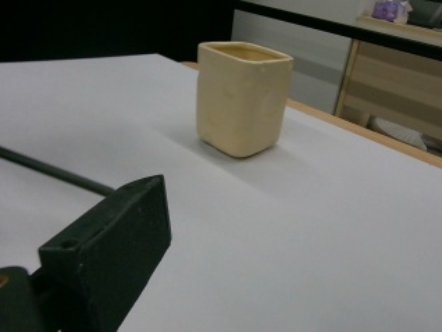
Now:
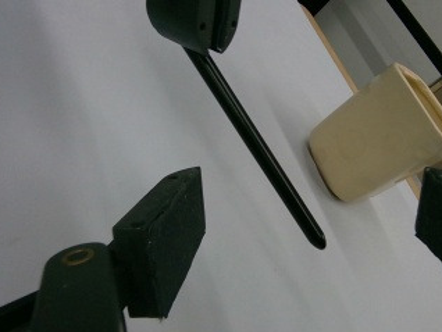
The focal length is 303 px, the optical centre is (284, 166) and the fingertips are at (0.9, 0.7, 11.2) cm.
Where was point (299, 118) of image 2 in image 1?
[188, 127]
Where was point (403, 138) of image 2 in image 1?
[231, 82]
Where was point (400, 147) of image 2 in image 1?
[235, 89]
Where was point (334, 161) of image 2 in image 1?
[217, 134]
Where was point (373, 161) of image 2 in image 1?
[232, 112]
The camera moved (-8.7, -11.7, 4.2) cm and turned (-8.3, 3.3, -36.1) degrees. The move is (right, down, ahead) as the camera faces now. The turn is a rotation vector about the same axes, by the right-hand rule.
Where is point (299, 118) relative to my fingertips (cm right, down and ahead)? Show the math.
Match in image 1: (188, 127)
Lens distortion: small
Without the rotation = (188, 127) rotated by (8.3, -3.3, 36.1) degrees = (223, 25)
Shift in y = 25 - 118 = -93 px
Pixels from centre = 25 - 166 = -141 px
Depth = (focal length × move down - pixels from centre × move ahead) / shift = (303 × (-11.7) - (-141) × 4.2) / (-93) = (-3545.1 - (-592.2)) / (-93) = -2952.9 / (-93) = 31.8 cm
Right of the camera = (x - centre x) × depth / focal length = (299 - 284) × 31.8 / 303 = 1.6 cm
Down from the camera = (y - centre y) × depth / focal length = (118 - 166) × 31.8 / 303 = -5.0 cm
From the fingertips = (right, down, depth) - fingertips = (1.6, -5.0, 31.8) - (0.9, 0.7, 11.2) = (0.7, -5.7, 20.6) cm
Would the fingertips close on that exact spot? no
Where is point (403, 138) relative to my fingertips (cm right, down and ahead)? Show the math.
Match in image 1: (231, 82)
Lens distortion: small
Without the rotation = (231, 82) rotated by (8.3, -3.3, 36.1) degrees = (288, 12)
Shift in y = 12 - 138 = -126 px
Pixels from centre = 12 - 166 = -154 px
Depth = (focal length × move down - pixels from centre × move ahead) / shift = (303 × (-11.7) - (-154) × 4.2) / (-126) = (-3545.1 - (-646.8)) / (-126) = -2898.3 / (-126) = 23.0 cm
Right of the camera = (x - centre x) × depth / focal length = (403 - 284) × 23.0 / 303 = 9.0 cm
Down from the camera = (y - centre y) × depth / focal length = (138 - 166) × 23.0 / 303 = -2.1 cm
From the fingertips = (right, down, depth) - fingertips = (9.0, -2.1, 23.0) - (0.9, 0.7, 11.2) = (8.1, -2.8, 11.8) cm
Would the fingertips close on that exact spot? no
